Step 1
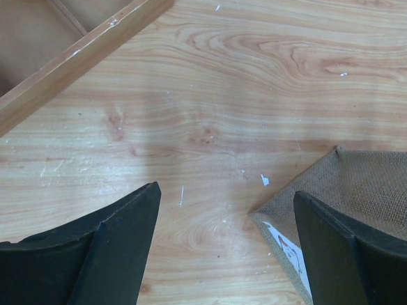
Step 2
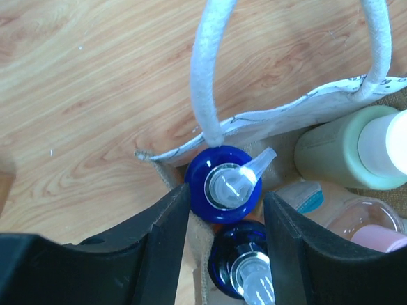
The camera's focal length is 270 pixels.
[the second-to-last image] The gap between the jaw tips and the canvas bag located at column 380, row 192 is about 16 centimetres.
